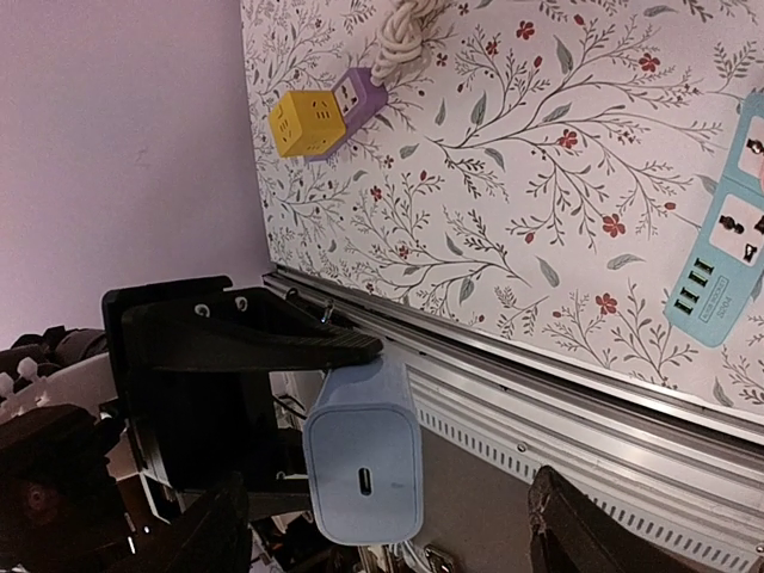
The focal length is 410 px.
Describe the socket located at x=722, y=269's position with the gripper's fingertips as the reference point: three values x, y, z in cm, camera axes x right, y down, z forward.
(20.5, -6.2, 9.5)
